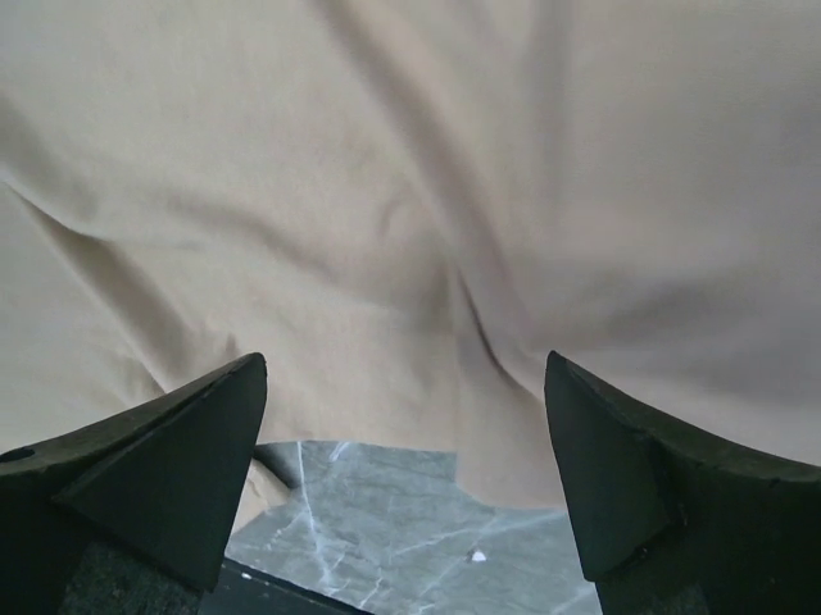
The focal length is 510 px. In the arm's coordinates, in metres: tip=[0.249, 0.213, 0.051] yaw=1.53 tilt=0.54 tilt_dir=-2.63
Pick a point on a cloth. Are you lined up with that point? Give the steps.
Cloth: pixel (403, 199)
Where the gripper would land: (443, 308)
Gap right in the image ≈ -0.015 m
Gap up in the image ≈ 0.039 m
Image right, in the arm's axes = (cos(yaw), sin(yaw)) = (cos(1.53), sin(1.53)) = (0.041, 0.999)
Image up, in the arm's axes = (-sin(yaw), cos(yaw)) = (-0.999, 0.041)
Move = gap right × image right + gap up × image up = -0.015 × (0.041, 0.999) + 0.039 × (-0.999, 0.041) = (-0.040, -0.013) m
Target = tip + move = (0.249, 0.213) + (-0.040, -0.013) = (0.209, 0.200) m
Distance to move = √((-0.040)² + (-0.013)²) = 0.042 m
Lined up (within 0.02 m)? 0.042 ≥ 0.02, so no
